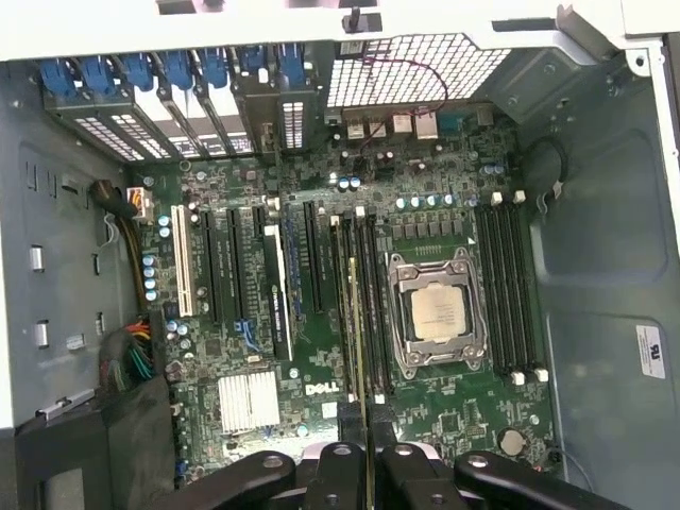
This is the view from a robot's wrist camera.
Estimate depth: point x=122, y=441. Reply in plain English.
Close to 0.230 m.
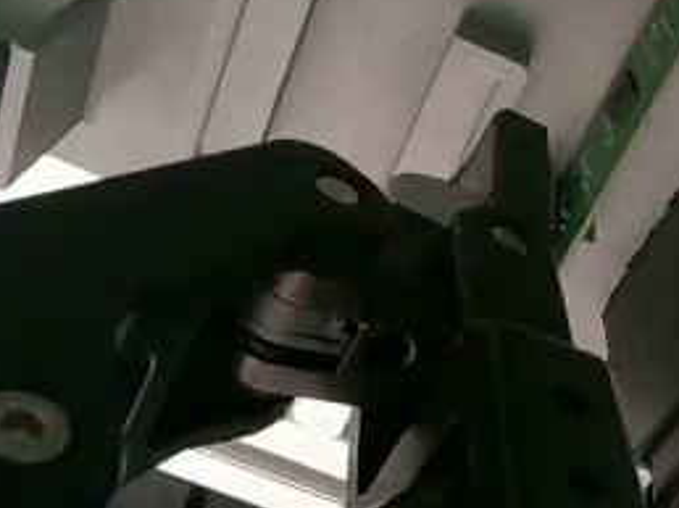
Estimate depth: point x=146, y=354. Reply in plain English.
Close to 0.093 m.
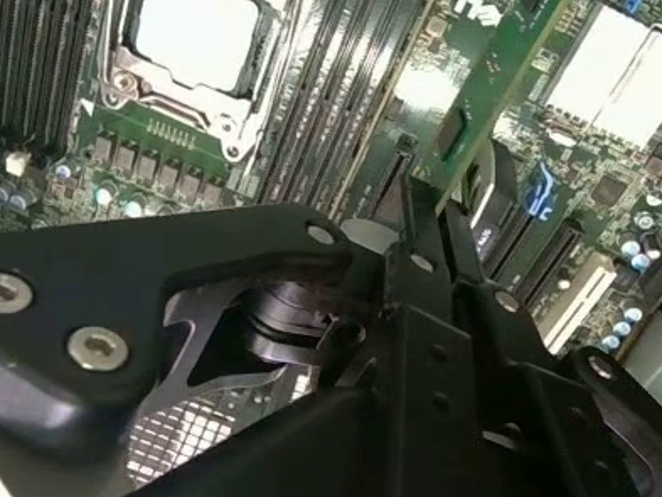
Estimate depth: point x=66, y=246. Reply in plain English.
Close to 0.088 m.
